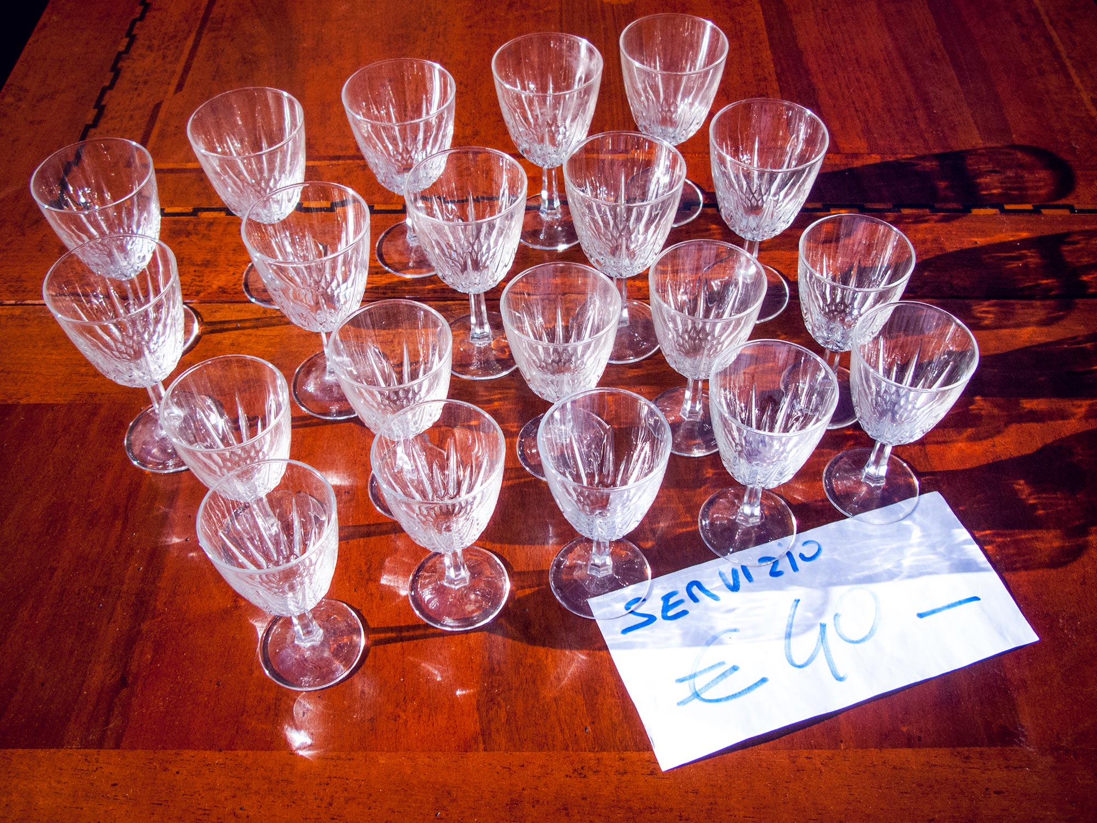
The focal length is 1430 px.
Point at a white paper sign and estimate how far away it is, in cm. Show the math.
Pixel: (804, 630)
Opposite edges: (623, 676), (995, 577)
Apparent span = sqrt((995 - 623)^2 + (676 - 577)^2) = 385 px
True span: about 19.0 cm
Depth = focal length * true span / apparent span = 1430 * 19.0 / 385 = 70.6 cm
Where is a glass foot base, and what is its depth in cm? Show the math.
Pixel: (316, 655)
Opposite edges: (263, 668), (364, 629)
Apparent span = sqrt((364 - 263)^2 + (668 - 629)^2) = 108 px
True span: about 5.3 cm
Depth = focal length * true span / apparent span = 1430 * 5.3 / 108 = 70.2 cm
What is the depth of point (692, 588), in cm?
72.3
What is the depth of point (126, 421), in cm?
79.6
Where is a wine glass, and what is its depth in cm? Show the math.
Pixel: (125, 327)
Opposite edges: (99, 237), (167, 472)
Apparent span = sqrt((167 - 99)^2 + (472 - 237)^2) = 245 px
True span: about 13.3 cm
Depth = focal length * true span / apparent span = 1430 * 13.3 / 245 = 77.6 cm
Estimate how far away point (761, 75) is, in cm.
98.4
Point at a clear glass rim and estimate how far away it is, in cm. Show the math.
Pixel: (253, 466)
Opposite edges: (196, 525), (335, 505)
Apparent span = sqrt((335 - 196)^2 + (525 - 505)^2) = 140 px
True span: about 6.7 cm
Depth = focal length * true span / apparent span = 1430 * 6.7 / 140 = 68.4 cm
